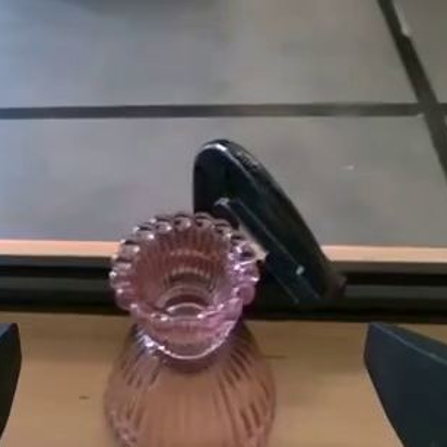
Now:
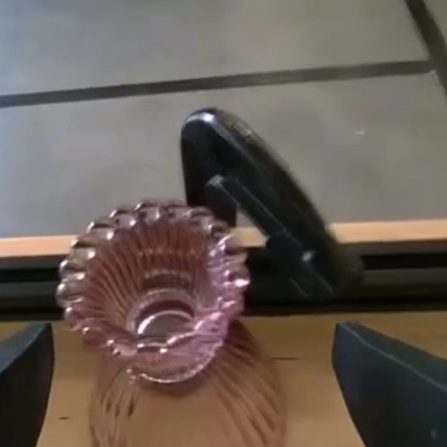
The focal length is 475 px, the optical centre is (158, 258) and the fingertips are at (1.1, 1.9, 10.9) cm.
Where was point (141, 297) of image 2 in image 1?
[167, 290]
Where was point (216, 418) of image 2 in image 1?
[221, 397]
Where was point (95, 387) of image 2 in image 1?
[114, 368]
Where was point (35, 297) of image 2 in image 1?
[53, 291]
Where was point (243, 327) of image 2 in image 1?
[244, 325]
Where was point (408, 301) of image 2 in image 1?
[383, 314]
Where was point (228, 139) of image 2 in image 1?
[239, 167]
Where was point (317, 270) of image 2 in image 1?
[308, 282]
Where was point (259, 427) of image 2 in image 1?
[255, 410]
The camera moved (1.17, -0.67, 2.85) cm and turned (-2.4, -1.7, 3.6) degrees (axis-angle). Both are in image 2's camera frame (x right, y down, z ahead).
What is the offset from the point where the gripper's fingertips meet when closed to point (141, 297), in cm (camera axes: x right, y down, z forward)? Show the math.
Same point in image 1: (167, 290)
Lens distortion: small
Corrected for the turn = (167, 290) rotated by (2.4, 1.7, -3.6) degrees = (182, 269)
Shift in x = 182 - 141 = 41 px
Pixels from centre = 182 - 158 = 24 px
Depth = (focal length * move right - pixels from centre * move ahead) / shift = (475 * 1.17 - 24 * 2.85) / 41 = (555.75 - 68.4) / 41 = 487.35 / 41 = 11.9 cm
Right of the camera = (x - centre x) * depth / focal length = (141 - 158) * 11.9 / 475 = -0.4 cm
Down from the camera = (y - centre y) * depth / focal length = (297 - 258) * 11.9 / 475 = 1.0 cm
Offset = (right, down, depth) - fingertips = (-0.4, 1.0, 11.9) - (1.1, 1.9, 10.9) = (-1.5, -0.9, 1.0) cm
Between the fingers? maybe
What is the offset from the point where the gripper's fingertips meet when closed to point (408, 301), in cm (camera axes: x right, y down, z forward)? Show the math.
Same point in image 1: (383, 314)
Lens distortion: small
Corrected for the turn = (383, 314) rotated by (2.4, 1.7, -3.6) degrees = (402, 280)
Shift in y = 280 - 301 = -21 px
Pixels from centre = 280 - 258 = 22 px
Depth = (focal length * move down - pixels from centre * move ahead) / shift = (475 * (-0.67) - 22 * 2.85) / (-21) = (-318.25 - 62.7) / (-21) = -380.95 / (-21) = 18.1 cm
Right of the camera = (x - centre x) * depth / focal length = (408 - 158) * 18.1 / 475 = 9.5 cm
Down from the camera = (y - centre y) * depth / focal length = (301 - 258) * 18.1 / 475 = 1.6 cm
Offset = (right, down, depth) - fingertips = (9.5, 1.6, 18.1) - (1.1, 1.9, 10.9) = (8.4, -0.3, 7.2) cm
Between the fingers? no
